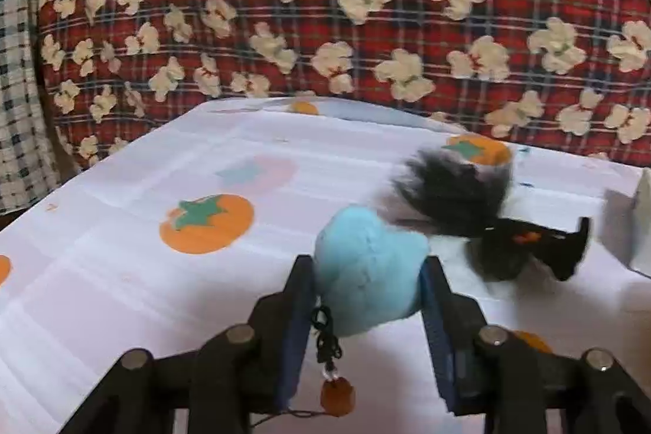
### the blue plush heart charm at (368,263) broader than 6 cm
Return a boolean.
false

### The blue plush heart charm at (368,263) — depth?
11.1 cm

